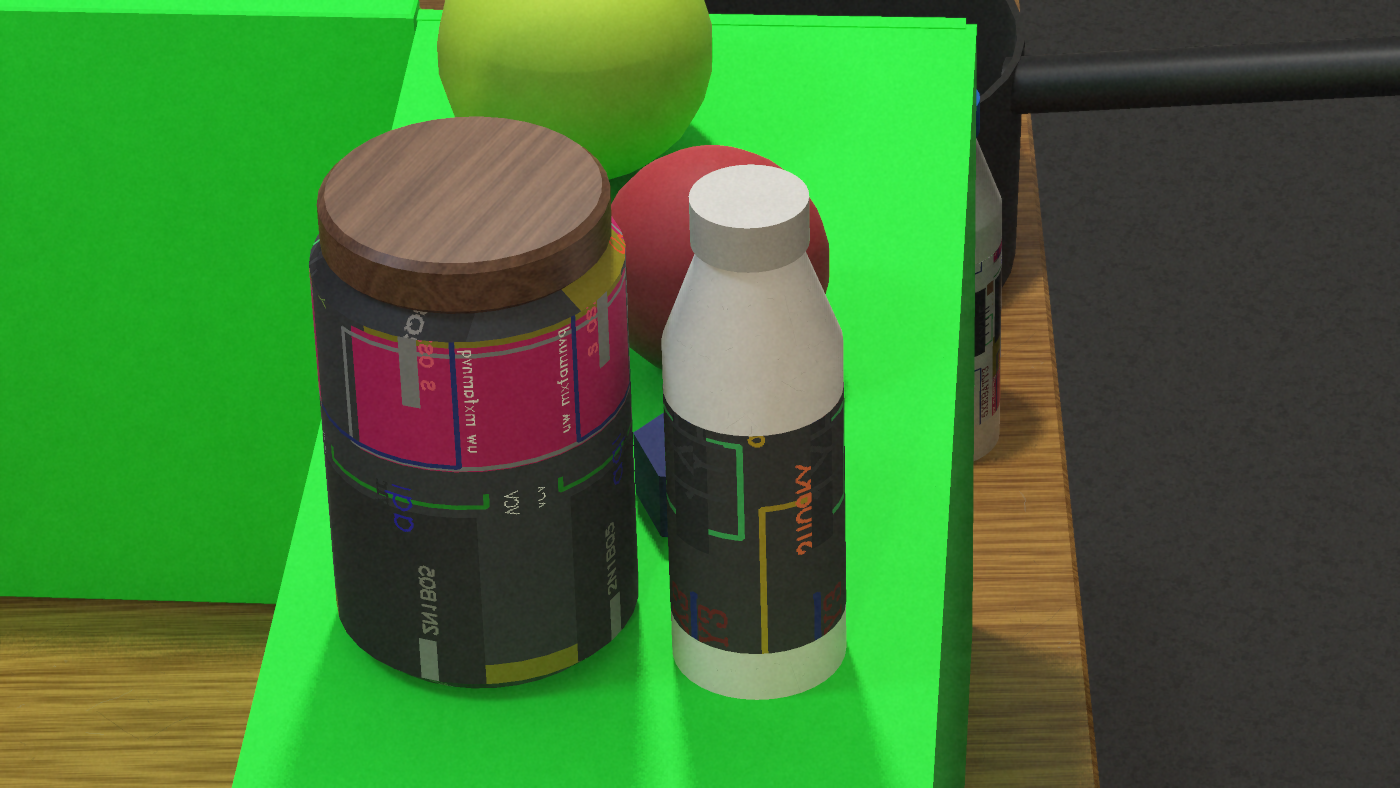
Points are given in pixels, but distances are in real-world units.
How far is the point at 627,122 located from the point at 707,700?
23.8 cm

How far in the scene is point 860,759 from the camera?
127.4cm

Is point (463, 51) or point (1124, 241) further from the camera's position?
point (1124, 241)

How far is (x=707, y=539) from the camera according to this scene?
1271 mm

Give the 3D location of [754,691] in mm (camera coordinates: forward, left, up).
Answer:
(1294, -14, -77)

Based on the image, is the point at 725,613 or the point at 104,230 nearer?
the point at 725,613

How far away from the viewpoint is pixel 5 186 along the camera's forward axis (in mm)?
1647

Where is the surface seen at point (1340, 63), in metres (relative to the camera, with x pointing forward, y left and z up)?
(1.806, -0.233, 0.120)

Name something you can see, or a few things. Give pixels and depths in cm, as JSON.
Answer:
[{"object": "bottle", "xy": [754, 445], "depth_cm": 125.0}]

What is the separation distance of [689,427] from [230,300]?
1.443 feet

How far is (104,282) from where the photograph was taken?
5.463ft

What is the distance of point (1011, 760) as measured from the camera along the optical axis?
1657mm

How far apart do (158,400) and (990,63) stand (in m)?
0.394

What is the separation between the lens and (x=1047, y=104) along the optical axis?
6.059 feet

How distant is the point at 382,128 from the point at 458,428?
1.271 feet

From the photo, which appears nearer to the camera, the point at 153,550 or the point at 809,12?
the point at 153,550

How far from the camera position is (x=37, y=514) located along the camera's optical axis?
5.649 ft

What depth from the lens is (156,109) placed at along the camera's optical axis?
162.5 cm
